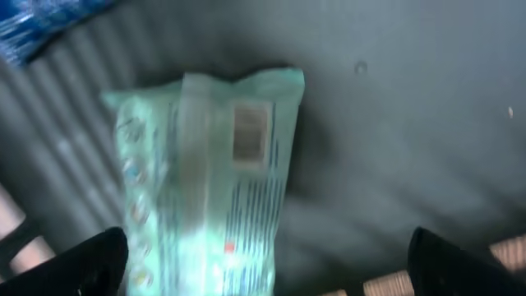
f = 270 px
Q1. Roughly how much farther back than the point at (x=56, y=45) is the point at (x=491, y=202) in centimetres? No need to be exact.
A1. 3 centimetres

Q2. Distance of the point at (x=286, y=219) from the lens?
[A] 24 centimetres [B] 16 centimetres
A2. [B] 16 centimetres

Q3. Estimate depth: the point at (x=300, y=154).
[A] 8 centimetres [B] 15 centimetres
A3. [B] 15 centimetres

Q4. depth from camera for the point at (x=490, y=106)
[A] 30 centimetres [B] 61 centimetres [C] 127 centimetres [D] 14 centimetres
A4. [D] 14 centimetres

